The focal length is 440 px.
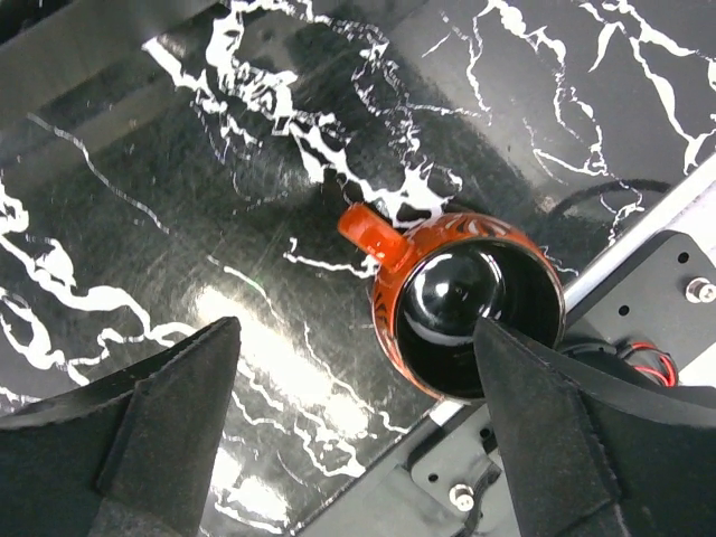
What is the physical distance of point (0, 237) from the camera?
21.6 cm

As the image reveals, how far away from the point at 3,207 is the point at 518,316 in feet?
0.837

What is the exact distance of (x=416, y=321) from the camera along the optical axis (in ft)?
0.731

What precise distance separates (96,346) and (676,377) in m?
0.318

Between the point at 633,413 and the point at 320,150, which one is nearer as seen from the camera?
the point at 633,413

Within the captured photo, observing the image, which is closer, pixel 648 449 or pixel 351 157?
pixel 648 449

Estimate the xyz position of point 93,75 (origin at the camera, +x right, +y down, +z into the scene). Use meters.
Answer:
(-0.115, -0.085, 0.185)

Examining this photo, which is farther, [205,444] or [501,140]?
[501,140]

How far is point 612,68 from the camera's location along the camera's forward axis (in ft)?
0.698

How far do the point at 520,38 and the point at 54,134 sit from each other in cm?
22.7

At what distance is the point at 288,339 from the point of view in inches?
9.34

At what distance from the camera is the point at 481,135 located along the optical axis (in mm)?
217

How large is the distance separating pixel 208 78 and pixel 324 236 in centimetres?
9.2

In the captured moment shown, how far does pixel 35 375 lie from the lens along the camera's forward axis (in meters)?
0.234

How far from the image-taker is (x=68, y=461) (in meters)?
0.064

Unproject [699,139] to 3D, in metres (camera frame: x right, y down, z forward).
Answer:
(0.174, -0.069, 0.224)

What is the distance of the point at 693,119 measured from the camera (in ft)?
0.724

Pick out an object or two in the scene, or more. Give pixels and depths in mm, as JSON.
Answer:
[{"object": "glossy red cup", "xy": [465, 301], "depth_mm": 225}]
